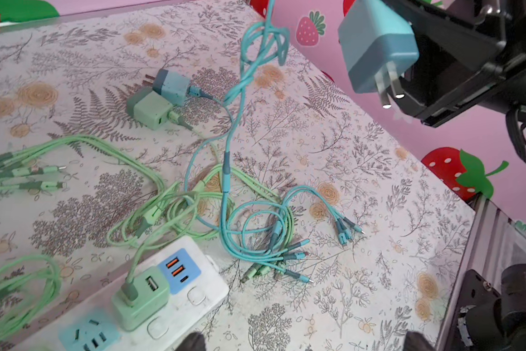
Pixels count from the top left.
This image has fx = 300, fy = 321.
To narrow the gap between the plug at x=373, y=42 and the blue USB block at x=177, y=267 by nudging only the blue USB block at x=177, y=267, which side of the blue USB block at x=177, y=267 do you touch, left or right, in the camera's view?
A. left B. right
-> A.
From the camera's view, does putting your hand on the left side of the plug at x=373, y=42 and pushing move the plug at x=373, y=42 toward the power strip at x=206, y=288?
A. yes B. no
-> B.
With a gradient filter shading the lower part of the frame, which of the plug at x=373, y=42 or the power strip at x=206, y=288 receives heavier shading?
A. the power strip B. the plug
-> A.
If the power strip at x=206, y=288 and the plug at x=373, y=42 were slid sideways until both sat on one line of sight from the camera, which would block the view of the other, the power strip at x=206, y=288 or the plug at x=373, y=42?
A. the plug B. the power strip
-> A.
